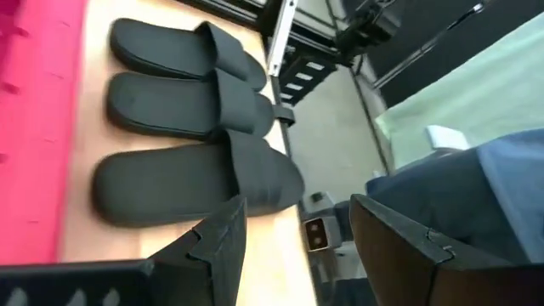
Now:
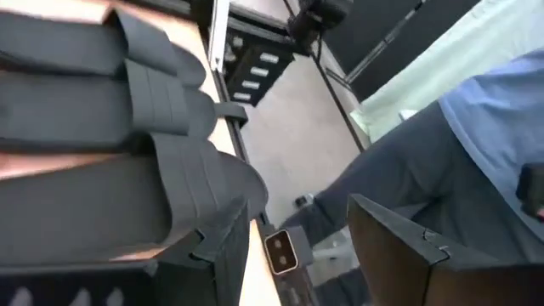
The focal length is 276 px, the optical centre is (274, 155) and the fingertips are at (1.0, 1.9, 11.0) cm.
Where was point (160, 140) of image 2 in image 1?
[233, 135]
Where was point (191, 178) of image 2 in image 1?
[254, 168]
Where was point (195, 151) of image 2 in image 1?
[256, 147]
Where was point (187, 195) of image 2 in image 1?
[249, 180]
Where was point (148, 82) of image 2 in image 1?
[231, 87]
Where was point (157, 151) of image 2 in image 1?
[231, 144]
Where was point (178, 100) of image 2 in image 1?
[250, 104]
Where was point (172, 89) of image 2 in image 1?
[246, 94]
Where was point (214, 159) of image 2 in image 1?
[269, 154]
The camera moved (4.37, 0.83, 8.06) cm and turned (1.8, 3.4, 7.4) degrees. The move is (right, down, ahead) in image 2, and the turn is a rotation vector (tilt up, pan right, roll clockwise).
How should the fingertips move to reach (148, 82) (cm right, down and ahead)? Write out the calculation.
Match in image 1: (231, 87)
Lens distortion: small
With the camera's turn undone = (231, 87) rotated by (-1.8, -3.4, -7.4) degrees = (207, 103)
Disparity in x = 207 - 148 = 59 px
Pixels from centre = 207 - 274 = -67 px
Depth = (focal length * move right - pixels from centre * move ahead) / disparity = (276 * 4.37 - (-67) * 8.06) / 59 = (1206.12 - (-540.02)) / 59 = 1746.14 / 59 = 29.6 cm
Right of the camera ~ -13.7 cm
Down from the camera ~ -8.0 cm
Offset = (right, down, depth) - fingertips = (-13.7, -8.0, 29.6) - (1.0, 1.9, 11.0) = (-14.7, -9.9, 18.6) cm
Between the fingers? no
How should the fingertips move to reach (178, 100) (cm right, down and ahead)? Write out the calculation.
Match in image 1: (250, 104)
Lens distortion: small
With the camera's turn undone = (250, 104) rotated by (-1.8, -3.4, -7.4) degrees = (228, 117)
Disparity in x = 228 - 178 = 50 px
Pixels from centre = 228 - 274 = -46 px
Depth = (focal length * move right - pixels from centre * move ahead) / disparity = (276 * 4.37 - (-46) * 8.06) / 50 = (1206.12 - (-370.76)) / 50 = 1576.88 / 50 = 31.5 cm
Right of the camera = (x - centre x) * depth / focal length = (178 - 274) * 31.5 / 276 = -11.0 cm
Down from the camera = (y - centre y) * depth / focal length = (100 - 155) * 31.5 / 276 = -6.3 cm
Offset = (right, down, depth) - fingertips = (-11.0, -6.3, 31.5) - (1.0, 1.9, 11.0) = (-12.0, -8.2, 20.5) cm
Between the fingers? no
